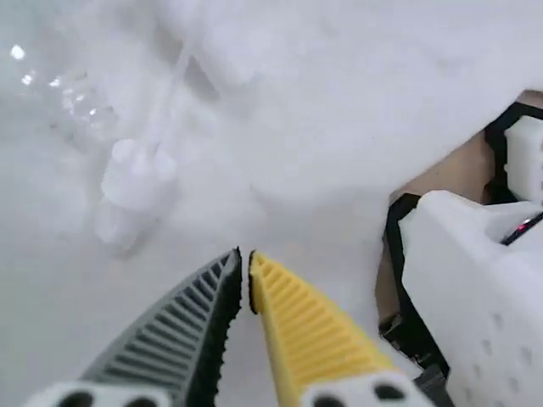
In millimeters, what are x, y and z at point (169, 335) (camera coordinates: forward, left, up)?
(92, 24, -31)

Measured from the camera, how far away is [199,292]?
10.7 centimetres

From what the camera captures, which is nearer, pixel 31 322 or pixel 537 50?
pixel 537 50

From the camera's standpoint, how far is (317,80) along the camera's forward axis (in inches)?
5.65

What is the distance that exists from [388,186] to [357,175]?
0.01 m

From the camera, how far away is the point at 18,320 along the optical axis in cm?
18.0

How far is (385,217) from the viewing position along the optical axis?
0.551ft

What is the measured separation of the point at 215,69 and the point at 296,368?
0.344 feet

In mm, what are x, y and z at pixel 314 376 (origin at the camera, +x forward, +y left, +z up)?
(84, -10, -38)

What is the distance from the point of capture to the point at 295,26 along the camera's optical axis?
136 mm

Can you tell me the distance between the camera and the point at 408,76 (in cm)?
14.4

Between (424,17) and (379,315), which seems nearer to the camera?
(424,17)

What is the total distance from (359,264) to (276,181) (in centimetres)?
5.6

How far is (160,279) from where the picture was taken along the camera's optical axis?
0.17 metres

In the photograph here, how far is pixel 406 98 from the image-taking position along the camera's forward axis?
147 mm

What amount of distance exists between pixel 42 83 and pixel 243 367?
155 millimetres

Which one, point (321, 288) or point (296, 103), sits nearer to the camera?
point (296, 103)

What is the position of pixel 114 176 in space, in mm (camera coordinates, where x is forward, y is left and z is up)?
(155, 63, 11)

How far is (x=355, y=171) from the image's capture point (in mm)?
158

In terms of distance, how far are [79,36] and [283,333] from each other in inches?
4.78

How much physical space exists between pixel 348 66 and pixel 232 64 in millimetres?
43
